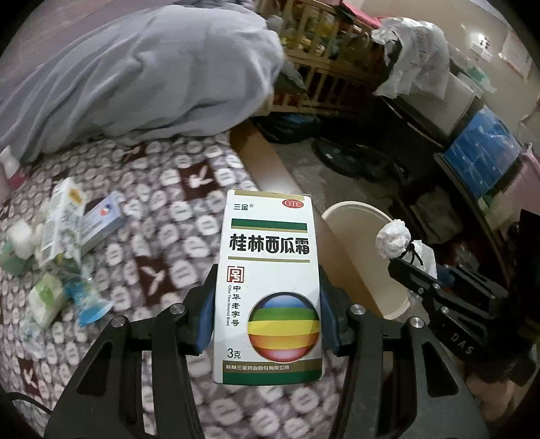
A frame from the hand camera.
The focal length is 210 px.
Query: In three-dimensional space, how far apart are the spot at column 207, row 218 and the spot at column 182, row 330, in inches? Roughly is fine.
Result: approximately 7 inches
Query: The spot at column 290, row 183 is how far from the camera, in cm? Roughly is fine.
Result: approximately 31 centimetres
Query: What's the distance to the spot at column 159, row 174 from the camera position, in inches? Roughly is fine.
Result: approximately 10 inches
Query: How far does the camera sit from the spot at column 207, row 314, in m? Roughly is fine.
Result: approximately 0.08 metres
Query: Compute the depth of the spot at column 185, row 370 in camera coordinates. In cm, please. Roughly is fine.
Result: approximately 5 centimetres
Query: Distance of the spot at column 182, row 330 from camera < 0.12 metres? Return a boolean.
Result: true
